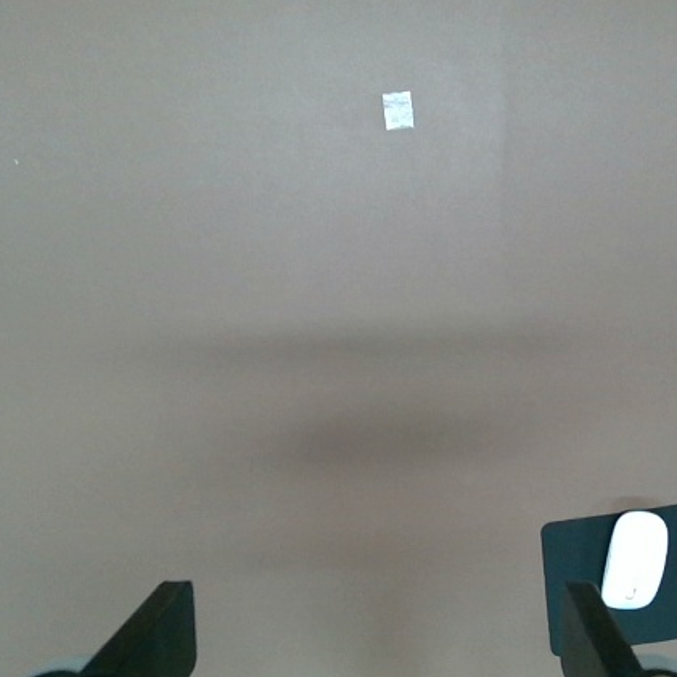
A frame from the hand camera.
Query: If this photo were printed on thin paper and viewed from the back against a light, which side would the mouse be on, right or left?
Result: left
Query: Bucketing x into two bins where bin 0 is the left half, which does the mouse fall in, column 1 or column 0?
Result: column 1
